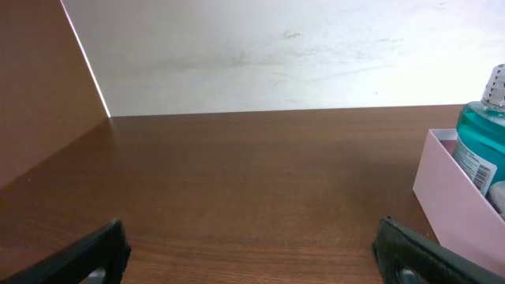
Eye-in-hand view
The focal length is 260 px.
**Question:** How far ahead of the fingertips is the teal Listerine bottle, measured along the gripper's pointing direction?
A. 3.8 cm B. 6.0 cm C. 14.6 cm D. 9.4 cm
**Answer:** C. 14.6 cm

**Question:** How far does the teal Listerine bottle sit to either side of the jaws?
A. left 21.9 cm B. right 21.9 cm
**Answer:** B. right 21.9 cm

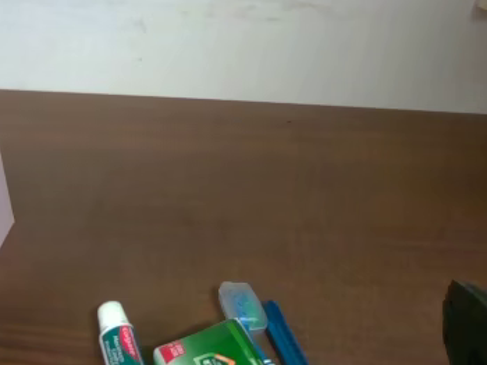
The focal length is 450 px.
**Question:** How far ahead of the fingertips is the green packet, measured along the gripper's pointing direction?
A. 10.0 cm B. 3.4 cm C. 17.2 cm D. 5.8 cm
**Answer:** A. 10.0 cm

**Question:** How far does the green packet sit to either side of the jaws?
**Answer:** right 0.7 cm

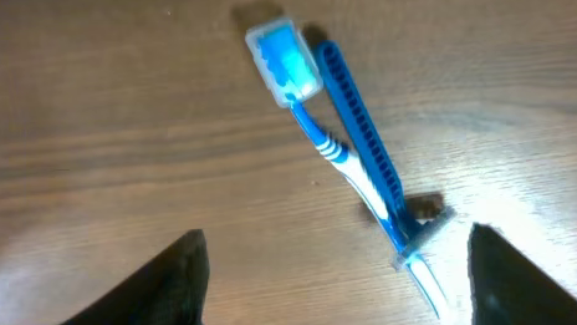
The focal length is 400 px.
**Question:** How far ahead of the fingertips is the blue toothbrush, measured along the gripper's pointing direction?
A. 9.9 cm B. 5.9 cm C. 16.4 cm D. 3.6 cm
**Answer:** A. 9.9 cm

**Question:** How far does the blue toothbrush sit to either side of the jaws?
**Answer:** left 1.5 cm

